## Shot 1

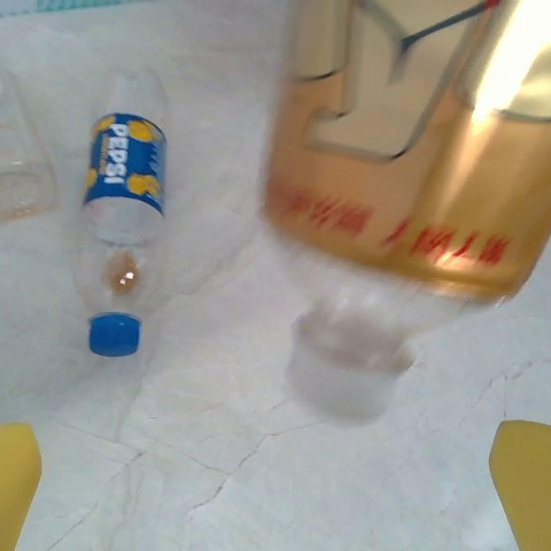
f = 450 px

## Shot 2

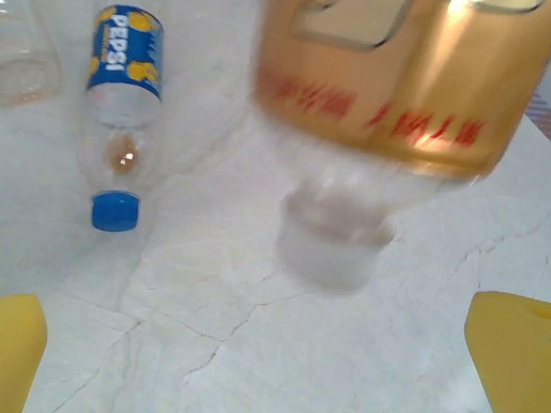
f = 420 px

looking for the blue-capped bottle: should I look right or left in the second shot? left
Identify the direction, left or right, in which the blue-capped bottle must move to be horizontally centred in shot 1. right
